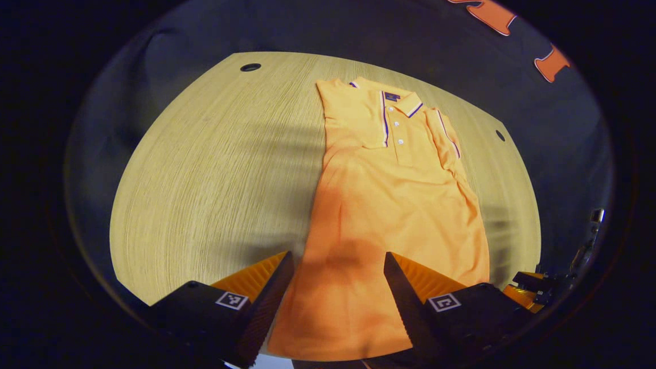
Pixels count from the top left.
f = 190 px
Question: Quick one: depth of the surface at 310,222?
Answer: 215mm

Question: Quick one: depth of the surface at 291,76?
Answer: 350mm

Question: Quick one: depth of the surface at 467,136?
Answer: 352mm

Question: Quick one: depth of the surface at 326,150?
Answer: 260mm

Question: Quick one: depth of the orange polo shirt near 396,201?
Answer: 239mm

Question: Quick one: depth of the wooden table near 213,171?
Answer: 224mm

